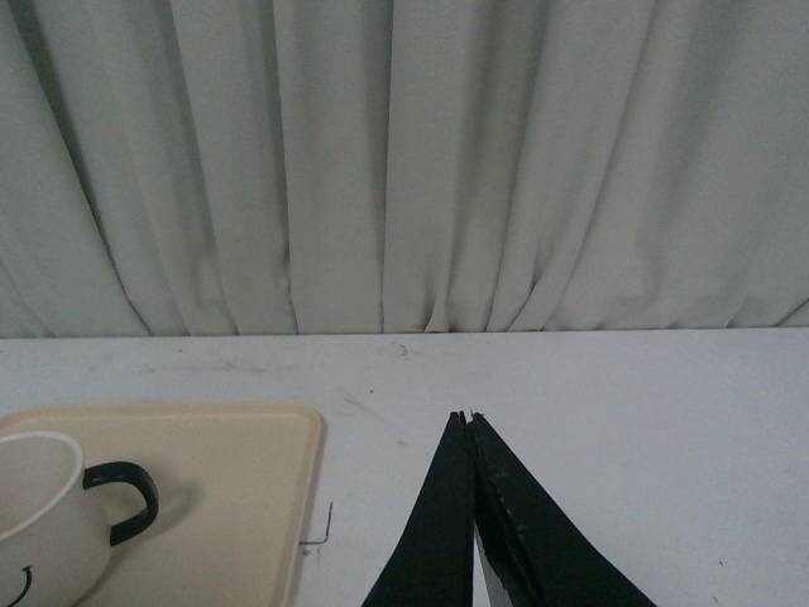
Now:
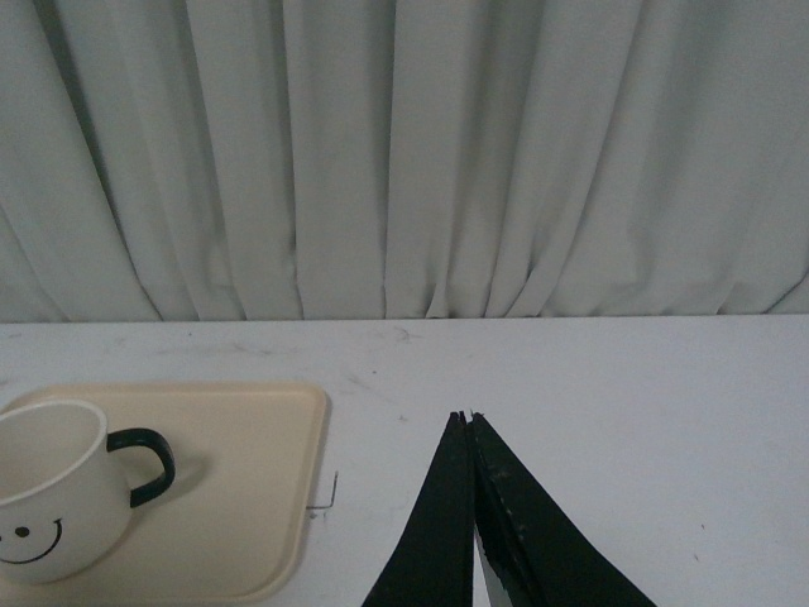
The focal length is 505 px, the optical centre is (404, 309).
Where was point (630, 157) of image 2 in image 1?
[639, 167]
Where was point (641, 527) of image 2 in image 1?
[656, 564]
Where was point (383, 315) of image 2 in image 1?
[381, 330]
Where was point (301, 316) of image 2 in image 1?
[295, 331]
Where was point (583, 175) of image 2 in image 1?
[590, 185]
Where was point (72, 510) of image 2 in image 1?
[43, 556]
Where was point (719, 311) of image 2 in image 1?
[729, 325]
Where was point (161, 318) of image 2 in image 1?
[150, 332]
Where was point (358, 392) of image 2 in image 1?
[354, 413]
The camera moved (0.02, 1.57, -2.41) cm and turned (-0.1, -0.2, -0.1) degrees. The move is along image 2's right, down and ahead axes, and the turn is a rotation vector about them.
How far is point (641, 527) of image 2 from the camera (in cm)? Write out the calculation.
In image 1: (656, 564)
Lens distortion: small
Without the rotation = (656, 564) rotated by (0.1, 0.2, 0.1) degrees = (658, 564)
Shift in y = 564 - 527 = 37 px
Pixels from centre = 564 - 309 = 255 px
Depth = (focal length · move down - pixels from centre · move ahead) / shift = (505 · 1.57 - 255 · (-2.41)) / 37 = (792.85 - (-614.55)) / 37 = 1407.4 / 37 = 38.0 cm
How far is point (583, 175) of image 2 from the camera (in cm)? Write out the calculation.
In image 1: (590, 185)
Lens distortion: small
Without the rotation = (590, 185) rotated by (0.1, 0.2, 0.1) degrees = (592, 184)
Shift in x = 592 - 583 = 9 px, too small to triangulate
Estimated depth ≈ 50.1 cm
